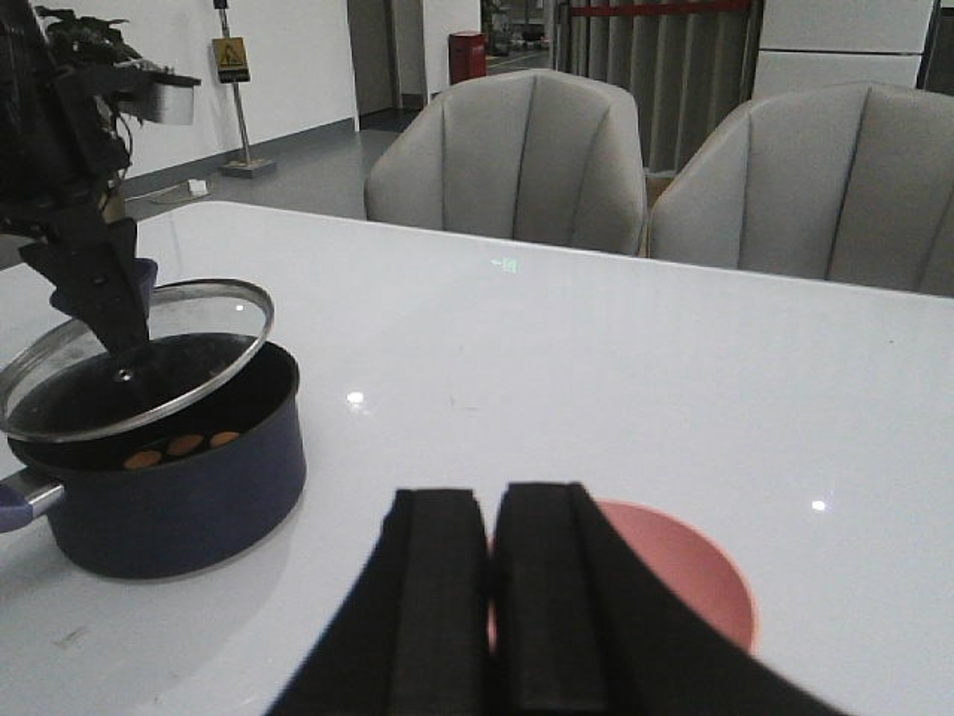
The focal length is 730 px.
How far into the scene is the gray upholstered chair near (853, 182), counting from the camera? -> Close to 1050 millimetres.
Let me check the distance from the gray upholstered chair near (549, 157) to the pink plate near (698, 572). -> It comes to 951 millimetres.
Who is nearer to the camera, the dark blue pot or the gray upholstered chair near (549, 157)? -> The dark blue pot, by the look of it.
